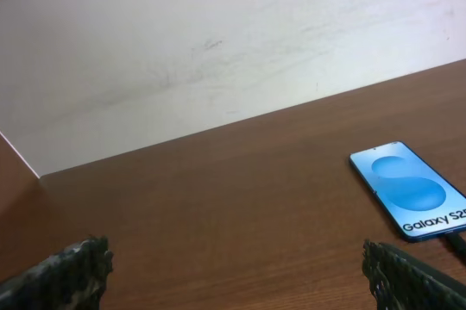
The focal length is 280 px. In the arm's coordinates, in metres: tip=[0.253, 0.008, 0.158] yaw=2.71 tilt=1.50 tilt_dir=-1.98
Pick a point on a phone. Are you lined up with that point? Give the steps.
Phone: at (431, 211)
Going straight down, the gripper lands: below the picture
Error right in the picture ≈ 0.146 m
Error up in the picture ≈ 0.149 m
Picture right, in the arm's axes = (cos(yaw), sin(yaw)) = (cos(2.71), sin(2.71)) = (-0.908, 0.418)
Picture up, in the arm's axes = (-sin(yaw), cos(yaw)) = (-0.418, -0.908)
Move = error right × picture right + error up × picture up = 0.146 × (-0.908, 0.418) + 0.149 × (-0.418, -0.908) = (-0.195, -0.074) m
New position = tip + move = (0.253, 0.008) + (-0.195, -0.074) = (0.058, -0.066) m
Length of the move = √((-0.195)² + (-0.074)²) = 0.209 m
Lined up (within 0.02 m)? 0.209 ≥ 0.02, so no
